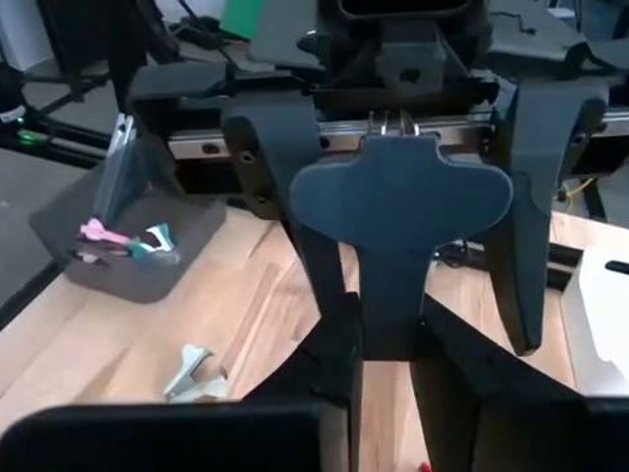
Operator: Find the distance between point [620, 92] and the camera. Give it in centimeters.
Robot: 13.8 centimetres
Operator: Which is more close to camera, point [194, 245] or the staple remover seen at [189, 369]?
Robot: The staple remover seen at [189, 369]
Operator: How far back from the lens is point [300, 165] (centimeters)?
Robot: 13.0 centimetres
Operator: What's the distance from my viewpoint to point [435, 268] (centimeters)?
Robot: 55.3 centimetres
